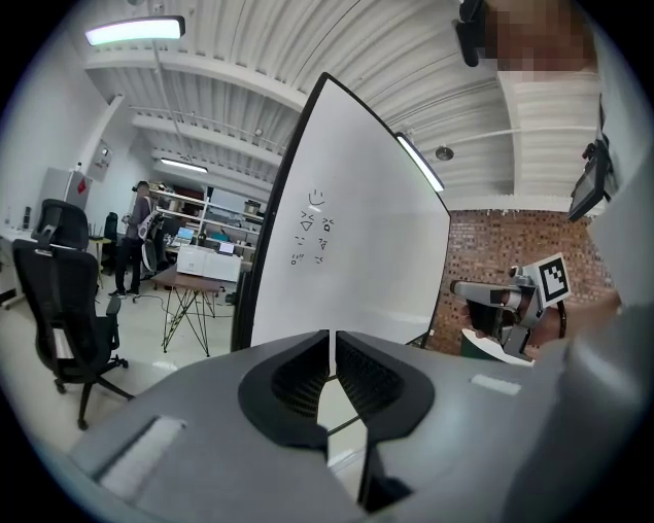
Which one is closer to the lens, pixel column 266, row 266 or pixel column 358, row 231, in this image?

pixel column 266, row 266

what is distance of pixel column 230, row 309 to the camera
I need it in m.

2.318 metres

Quick one: depth of pixel column 284, row 235? I need it in m.

0.303 metres

Does pixel column 382, row 332 sit beyond the 0.79 metres mark from the camera? Yes or no?

no

